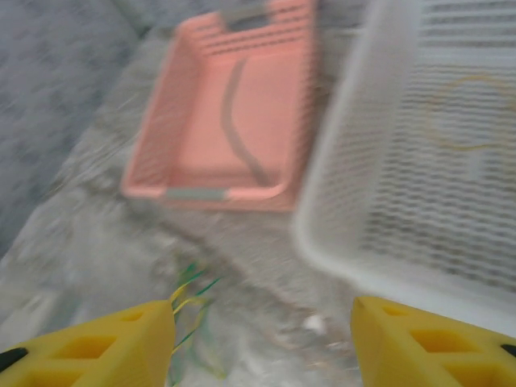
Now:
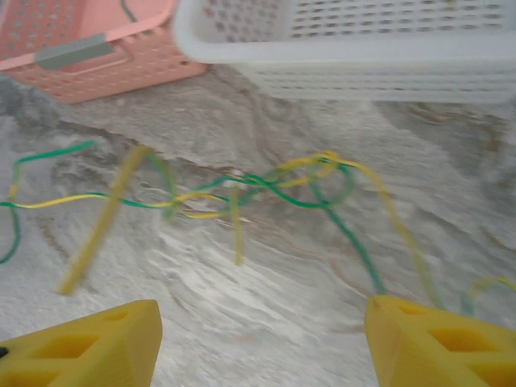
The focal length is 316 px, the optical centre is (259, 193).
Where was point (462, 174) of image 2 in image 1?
out of view
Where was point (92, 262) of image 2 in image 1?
[181, 365]
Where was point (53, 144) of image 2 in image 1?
[154, 242]
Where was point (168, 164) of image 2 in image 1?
[254, 290]
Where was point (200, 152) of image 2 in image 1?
[284, 287]
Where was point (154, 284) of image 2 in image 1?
out of view
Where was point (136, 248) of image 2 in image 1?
[221, 364]
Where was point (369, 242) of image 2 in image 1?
out of view
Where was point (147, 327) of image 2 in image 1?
on the gripper
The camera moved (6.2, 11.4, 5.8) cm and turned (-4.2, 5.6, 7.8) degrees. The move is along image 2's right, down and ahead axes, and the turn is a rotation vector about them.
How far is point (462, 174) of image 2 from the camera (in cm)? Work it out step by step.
Match in image 1: out of view, so can't triangulate
Depth by eye ≈ 22.5 cm
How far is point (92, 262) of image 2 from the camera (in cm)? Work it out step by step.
Match in image 1: (181, 365)
Lens distortion: small
With the camera's turn undone = (181, 365) rotated by (4.2, -5.6, -7.8) degrees = (174, 351)
Parallax in y = 351 − 262 = 89 px
Pixels from centre = 351 − 193 = 158 px
Depth = (focal length × move down − pixels from centre × move ahead) ÷ parallax = (316 × 11.4 − 158 × 5.8) ÷ 89 = (3602.4 − 916.4) ÷ 89 = 2686 ÷ 89 = 30.2 cm
